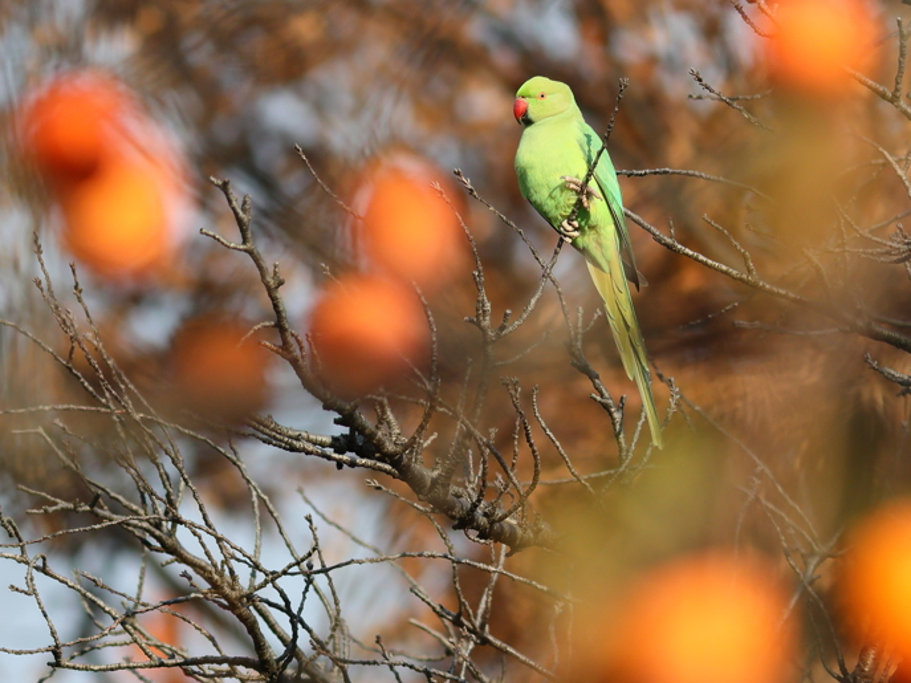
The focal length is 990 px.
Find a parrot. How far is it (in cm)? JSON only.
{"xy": [592, 223], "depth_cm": 92.7}
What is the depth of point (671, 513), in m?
0.819
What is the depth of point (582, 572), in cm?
79.3
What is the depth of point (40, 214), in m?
0.969
